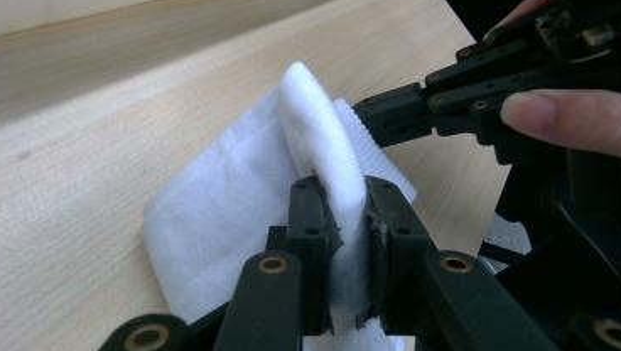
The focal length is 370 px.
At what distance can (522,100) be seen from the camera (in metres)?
0.136

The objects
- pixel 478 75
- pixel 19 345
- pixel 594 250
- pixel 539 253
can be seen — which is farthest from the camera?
pixel 539 253

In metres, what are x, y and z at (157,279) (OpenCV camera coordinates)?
(-0.053, 0.036, 0.127)

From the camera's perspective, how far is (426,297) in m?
0.068

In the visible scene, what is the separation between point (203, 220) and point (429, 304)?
0.269 ft

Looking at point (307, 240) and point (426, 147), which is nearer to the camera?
point (307, 240)

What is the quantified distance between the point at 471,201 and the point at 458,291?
236mm

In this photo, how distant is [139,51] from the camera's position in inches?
6.51

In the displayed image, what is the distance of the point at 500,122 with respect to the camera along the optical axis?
0.150 metres

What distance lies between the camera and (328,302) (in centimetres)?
8.3

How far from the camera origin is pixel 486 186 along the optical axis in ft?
0.978

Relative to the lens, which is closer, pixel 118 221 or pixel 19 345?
pixel 19 345

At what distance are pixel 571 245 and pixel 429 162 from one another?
6.22 inches

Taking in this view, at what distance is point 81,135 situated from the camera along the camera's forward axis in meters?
0.138

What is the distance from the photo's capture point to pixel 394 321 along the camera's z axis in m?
0.078

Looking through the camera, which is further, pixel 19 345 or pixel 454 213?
pixel 454 213

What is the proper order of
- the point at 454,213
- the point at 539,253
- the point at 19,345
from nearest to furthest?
the point at 19,345, the point at 454,213, the point at 539,253

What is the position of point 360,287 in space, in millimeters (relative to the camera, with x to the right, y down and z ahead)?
(12, 27, 89)

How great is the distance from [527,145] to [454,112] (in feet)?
0.109

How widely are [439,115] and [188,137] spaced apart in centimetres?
11.5

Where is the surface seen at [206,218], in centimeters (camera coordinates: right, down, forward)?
(-3.5, 1.5, 12.4)

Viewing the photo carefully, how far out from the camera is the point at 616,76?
0.414 ft

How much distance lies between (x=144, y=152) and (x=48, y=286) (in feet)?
0.190
